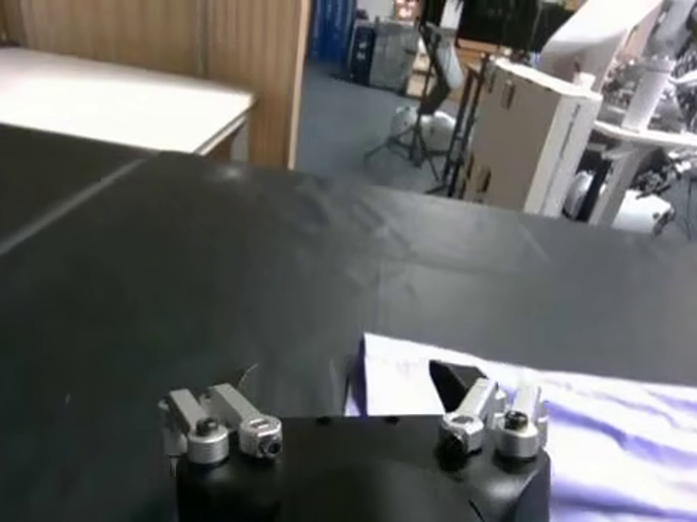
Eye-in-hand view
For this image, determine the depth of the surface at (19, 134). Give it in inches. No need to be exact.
The camera is 25 inches from the surface at (19, 134).
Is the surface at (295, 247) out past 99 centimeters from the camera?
no
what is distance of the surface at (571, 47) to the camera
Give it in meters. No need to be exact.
Depth: 2.41 meters.
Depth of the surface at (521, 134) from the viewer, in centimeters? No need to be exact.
Estimated at 146 centimeters.
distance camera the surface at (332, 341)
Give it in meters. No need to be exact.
About 0.36 meters.
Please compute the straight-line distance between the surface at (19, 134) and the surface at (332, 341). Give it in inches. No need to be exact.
It's about 23 inches.
